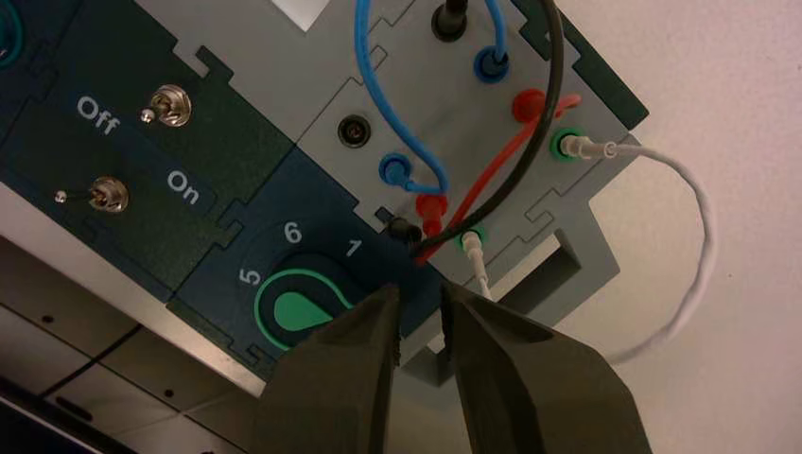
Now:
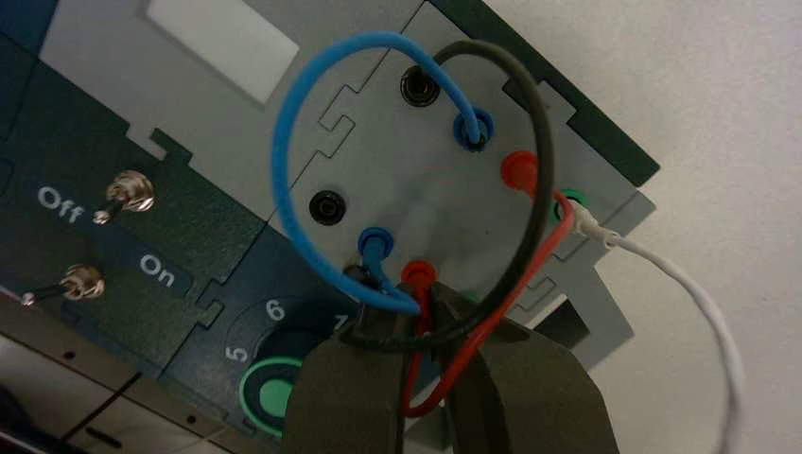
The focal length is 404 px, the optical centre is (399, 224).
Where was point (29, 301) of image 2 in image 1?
[61, 199]
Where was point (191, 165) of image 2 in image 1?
[231, 83]
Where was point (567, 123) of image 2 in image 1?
[573, 67]
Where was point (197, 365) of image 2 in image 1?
[209, 288]
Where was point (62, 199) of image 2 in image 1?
[100, 109]
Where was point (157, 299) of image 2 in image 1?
[178, 217]
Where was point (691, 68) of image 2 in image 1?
[673, 55]
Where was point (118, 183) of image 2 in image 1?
[161, 93]
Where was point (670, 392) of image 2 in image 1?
[643, 363]
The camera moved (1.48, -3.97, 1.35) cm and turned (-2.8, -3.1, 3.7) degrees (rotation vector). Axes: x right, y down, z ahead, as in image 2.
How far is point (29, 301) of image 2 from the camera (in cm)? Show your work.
Same point in image 1: (61, 199)
Lens distortion: small
With the camera's turn undone = (61, 199) rotated by (2.8, 3.1, -3.7) degrees = (94, 201)
Parallax in y = 201 - 301 = -100 px
Pixels from centre = 201 - 224 = -23 px
Depth = (focal length · move down - pixels from centre · move ahead) / parallax = (404 · (-3.97) - (-23) · 1.35) / (-100) = (-1603.88 - (-31.05)) / (-100) = -1572.83 / (-100) = 15.7 cm
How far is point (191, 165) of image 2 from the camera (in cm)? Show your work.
Same point in image 1: (231, 83)
Lens distortion: small
With the camera's turn undone = (231, 83) rotated by (2.8, 3.1, -3.7) degrees = (244, 74)
Parallax in y = 74 - 165 = -91 px
Pixels from centre = 74 - 224 = -150 px
Depth = (focal length · move down - pixels from centre · move ahead) / parallax = (404 · (-3.97) - (-150) · 1.35) / (-91) = (-1603.88 - (-202.5)) / (-91) = -1401.38 / (-91) = 15.4 cm
